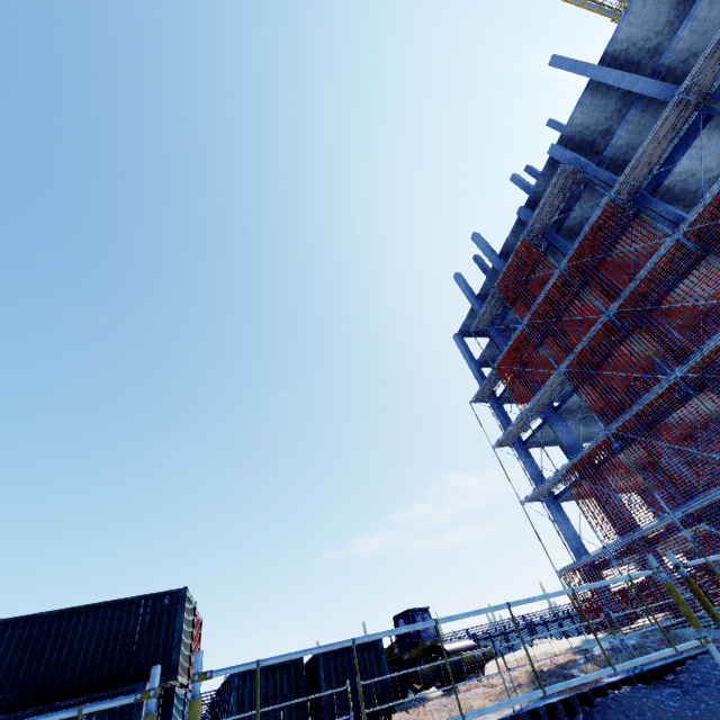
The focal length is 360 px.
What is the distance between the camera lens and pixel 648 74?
68.6 ft

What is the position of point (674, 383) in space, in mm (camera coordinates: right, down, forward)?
(12685, 930, 14523)

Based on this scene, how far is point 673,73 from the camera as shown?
17375 millimetres

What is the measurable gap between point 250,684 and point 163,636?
3376mm

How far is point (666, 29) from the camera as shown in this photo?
19.5 meters

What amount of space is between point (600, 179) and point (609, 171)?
80.6 inches

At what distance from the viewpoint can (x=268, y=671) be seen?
1266 centimetres

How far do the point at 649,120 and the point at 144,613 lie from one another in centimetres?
3167

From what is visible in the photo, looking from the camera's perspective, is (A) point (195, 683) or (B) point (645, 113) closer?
(A) point (195, 683)

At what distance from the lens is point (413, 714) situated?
11055 mm

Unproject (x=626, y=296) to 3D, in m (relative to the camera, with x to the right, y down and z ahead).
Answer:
(12.11, -2.89, 16.39)

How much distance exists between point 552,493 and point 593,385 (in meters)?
7.36

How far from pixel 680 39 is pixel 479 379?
71.3ft

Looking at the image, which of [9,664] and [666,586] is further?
[9,664]

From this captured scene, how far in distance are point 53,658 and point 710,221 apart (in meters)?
27.0

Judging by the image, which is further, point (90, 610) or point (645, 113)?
point (645, 113)

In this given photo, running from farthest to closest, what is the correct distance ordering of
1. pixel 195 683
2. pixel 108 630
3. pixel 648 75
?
pixel 648 75 → pixel 108 630 → pixel 195 683

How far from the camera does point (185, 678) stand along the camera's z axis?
497 inches

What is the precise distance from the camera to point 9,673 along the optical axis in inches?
430

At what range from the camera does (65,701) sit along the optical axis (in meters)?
9.78

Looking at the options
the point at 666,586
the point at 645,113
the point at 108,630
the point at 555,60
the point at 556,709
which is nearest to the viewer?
the point at 666,586

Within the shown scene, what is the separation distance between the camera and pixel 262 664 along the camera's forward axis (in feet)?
7.39

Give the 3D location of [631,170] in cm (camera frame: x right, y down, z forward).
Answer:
(1248, -870, 1653)
